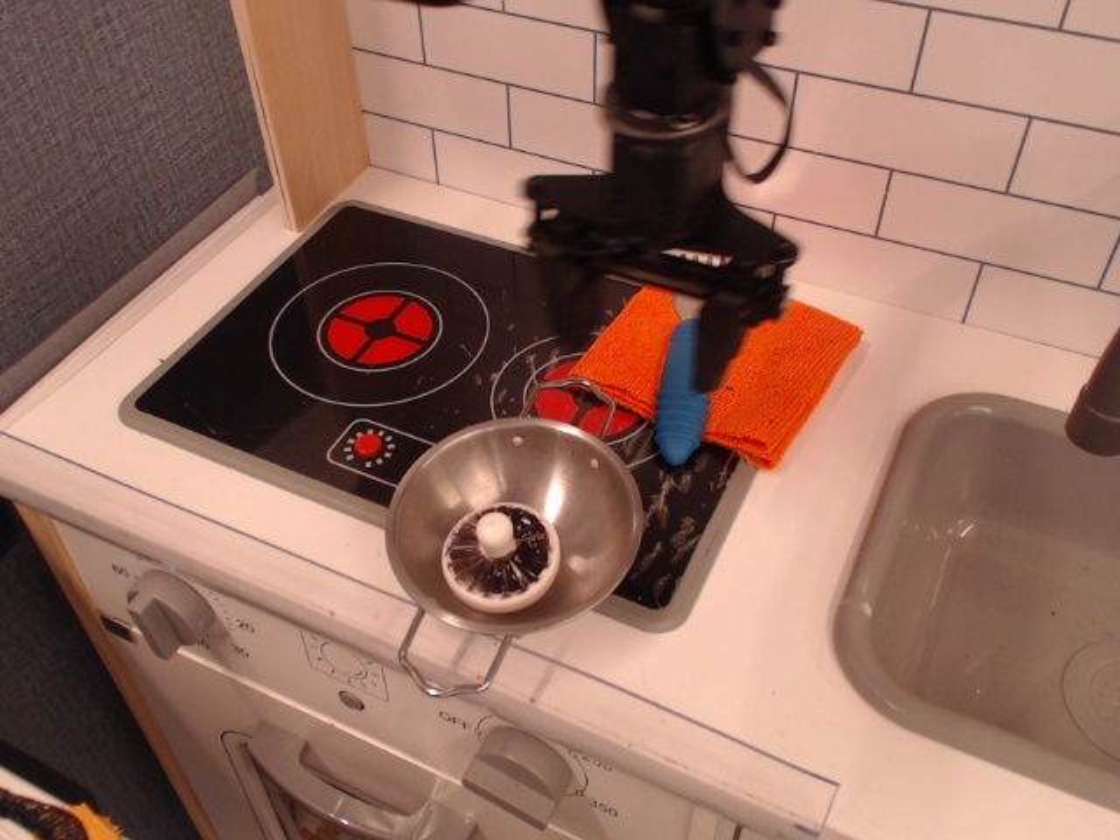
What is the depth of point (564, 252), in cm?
38.6
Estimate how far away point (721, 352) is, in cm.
38.3
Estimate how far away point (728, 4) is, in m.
0.299
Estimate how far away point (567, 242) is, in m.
0.386
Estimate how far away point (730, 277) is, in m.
0.369
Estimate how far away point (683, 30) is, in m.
0.307
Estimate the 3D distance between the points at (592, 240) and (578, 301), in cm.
2.5
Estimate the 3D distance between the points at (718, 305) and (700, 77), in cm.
8.0
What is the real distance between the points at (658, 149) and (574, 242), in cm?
6.2
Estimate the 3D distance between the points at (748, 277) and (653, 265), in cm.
3.6
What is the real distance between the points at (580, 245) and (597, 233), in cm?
1.0
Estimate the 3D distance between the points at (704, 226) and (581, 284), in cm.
5.7
